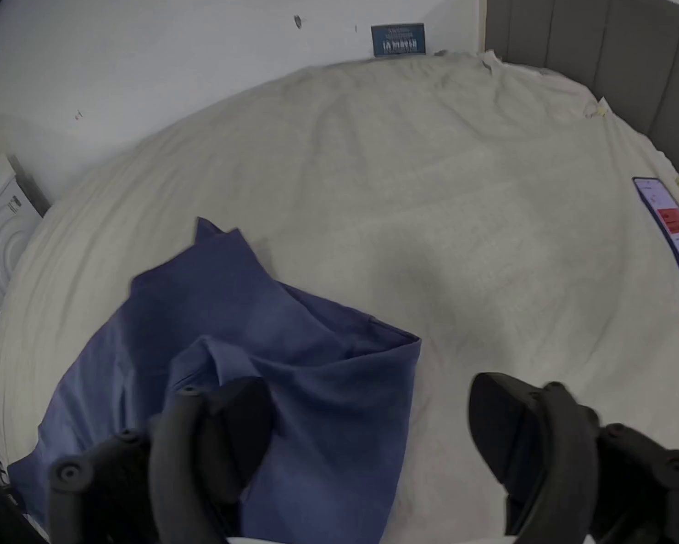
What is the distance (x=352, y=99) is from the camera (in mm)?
383

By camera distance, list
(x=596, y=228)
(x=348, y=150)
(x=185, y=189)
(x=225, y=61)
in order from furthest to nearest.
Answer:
(x=225, y=61) → (x=185, y=189) → (x=348, y=150) → (x=596, y=228)

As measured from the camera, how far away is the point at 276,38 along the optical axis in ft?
1.912

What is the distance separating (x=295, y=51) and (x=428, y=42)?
0.439 metres

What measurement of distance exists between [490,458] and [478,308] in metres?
0.099

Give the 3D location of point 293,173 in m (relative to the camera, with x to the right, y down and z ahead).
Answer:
(-0.052, -0.108, 0.274)

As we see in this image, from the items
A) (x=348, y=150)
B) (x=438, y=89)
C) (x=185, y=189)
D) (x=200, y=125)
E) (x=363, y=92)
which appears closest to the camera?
(x=348, y=150)

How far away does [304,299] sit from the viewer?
0.177 m

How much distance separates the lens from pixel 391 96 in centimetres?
36.5

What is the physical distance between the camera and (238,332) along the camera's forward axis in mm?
175

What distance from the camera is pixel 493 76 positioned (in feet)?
1.177

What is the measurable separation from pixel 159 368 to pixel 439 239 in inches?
9.67

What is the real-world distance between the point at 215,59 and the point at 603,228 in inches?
40.39

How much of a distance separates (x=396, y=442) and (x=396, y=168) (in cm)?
23.1

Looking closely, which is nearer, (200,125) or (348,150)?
(348,150)

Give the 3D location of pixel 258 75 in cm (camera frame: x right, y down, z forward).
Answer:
(-28.8, -63.3, 67.4)

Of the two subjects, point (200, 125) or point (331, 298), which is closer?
point (331, 298)

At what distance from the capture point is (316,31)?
578 mm

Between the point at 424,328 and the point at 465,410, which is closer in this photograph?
the point at 465,410

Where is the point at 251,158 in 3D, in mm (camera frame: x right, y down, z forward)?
(-122, -149, 319)

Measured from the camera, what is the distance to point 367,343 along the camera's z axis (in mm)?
156

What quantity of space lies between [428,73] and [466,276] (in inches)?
20.12

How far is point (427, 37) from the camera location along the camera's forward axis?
0.588 metres
